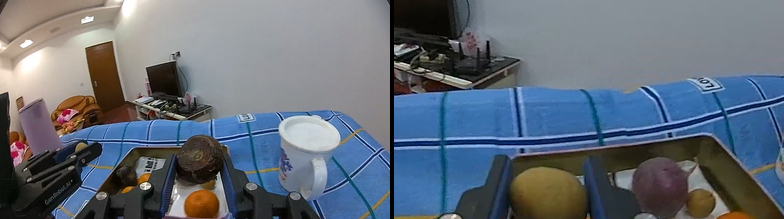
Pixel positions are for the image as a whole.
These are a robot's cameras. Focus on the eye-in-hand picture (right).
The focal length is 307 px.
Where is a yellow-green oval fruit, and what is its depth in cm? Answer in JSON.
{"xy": [549, 201], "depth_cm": 9.8}
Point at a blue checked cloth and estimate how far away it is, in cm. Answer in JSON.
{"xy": [397, 145], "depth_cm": 28.2}
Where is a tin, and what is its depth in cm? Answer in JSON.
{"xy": [764, 198], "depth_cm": 18.7}
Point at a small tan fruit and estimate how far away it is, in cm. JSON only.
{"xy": [701, 203], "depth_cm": 22.4}
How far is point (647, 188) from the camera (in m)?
0.222
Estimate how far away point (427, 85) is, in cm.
157.7
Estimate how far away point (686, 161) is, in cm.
28.8
